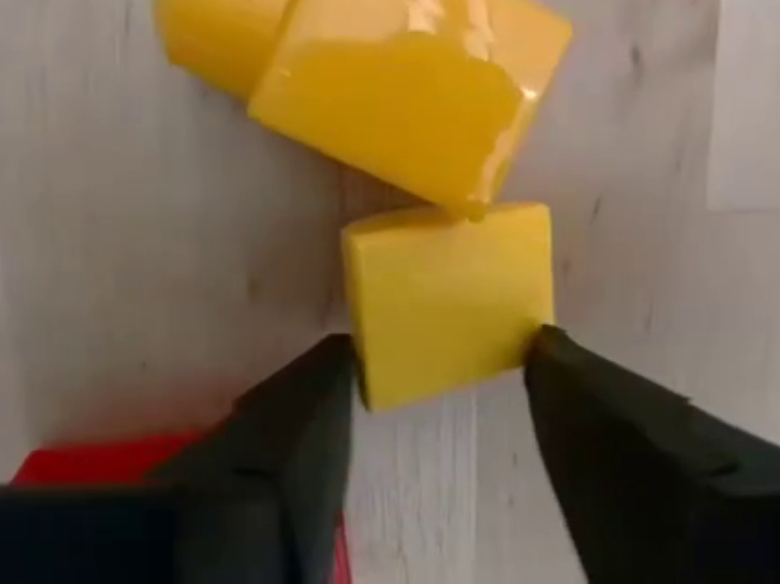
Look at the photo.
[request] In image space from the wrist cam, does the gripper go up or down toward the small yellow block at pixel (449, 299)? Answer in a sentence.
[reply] Nudge it up.
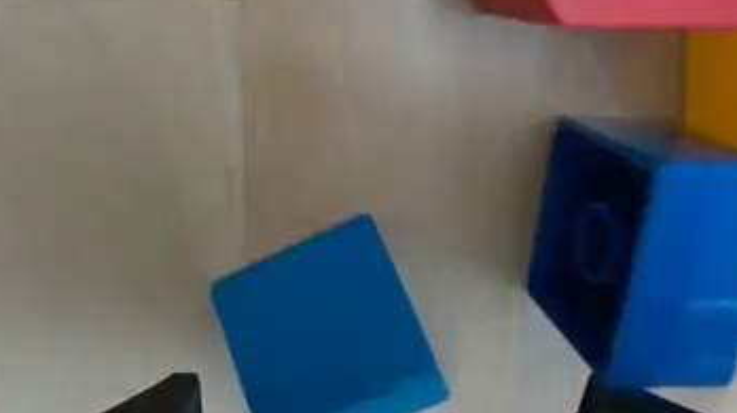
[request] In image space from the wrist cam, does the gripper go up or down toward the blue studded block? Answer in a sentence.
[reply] Nudge it up.
